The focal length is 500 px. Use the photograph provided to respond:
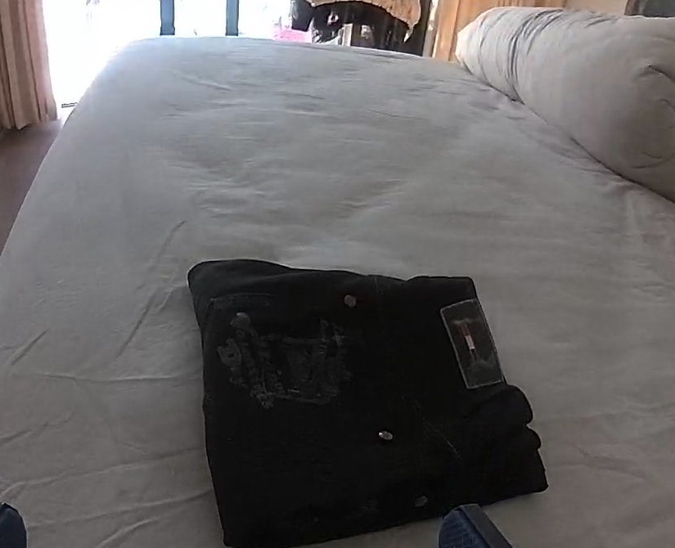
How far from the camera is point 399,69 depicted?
1355 millimetres

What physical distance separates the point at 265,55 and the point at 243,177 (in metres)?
0.778

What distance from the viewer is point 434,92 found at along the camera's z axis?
123.0 centimetres

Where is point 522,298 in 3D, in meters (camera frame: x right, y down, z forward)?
(0.218, 0.022, 0.561)

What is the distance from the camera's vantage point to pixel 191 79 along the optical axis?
1.030m

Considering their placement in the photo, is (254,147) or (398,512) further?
(254,147)

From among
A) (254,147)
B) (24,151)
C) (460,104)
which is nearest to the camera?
(254,147)

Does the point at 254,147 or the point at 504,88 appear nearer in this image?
the point at 254,147

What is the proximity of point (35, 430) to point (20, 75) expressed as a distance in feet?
7.468

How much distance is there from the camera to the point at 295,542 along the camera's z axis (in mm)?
285

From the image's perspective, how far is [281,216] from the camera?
1.975 ft

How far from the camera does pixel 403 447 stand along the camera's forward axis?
0.346 metres

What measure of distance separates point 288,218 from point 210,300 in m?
0.220

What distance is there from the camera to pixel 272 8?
2.178 meters

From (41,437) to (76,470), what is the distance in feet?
0.142

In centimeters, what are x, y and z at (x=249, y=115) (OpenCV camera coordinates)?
(-14.7, -29.1, 87.2)

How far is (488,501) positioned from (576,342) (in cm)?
26.0

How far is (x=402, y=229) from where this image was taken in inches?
24.73

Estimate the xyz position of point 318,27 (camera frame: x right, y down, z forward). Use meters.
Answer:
(-0.031, -1.005, 1.867)

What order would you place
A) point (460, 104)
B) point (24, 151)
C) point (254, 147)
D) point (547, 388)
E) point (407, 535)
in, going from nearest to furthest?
point (407, 535), point (547, 388), point (254, 147), point (460, 104), point (24, 151)

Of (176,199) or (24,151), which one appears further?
(24,151)

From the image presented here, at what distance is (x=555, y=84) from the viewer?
1.057m

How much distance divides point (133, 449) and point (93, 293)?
0.187 metres
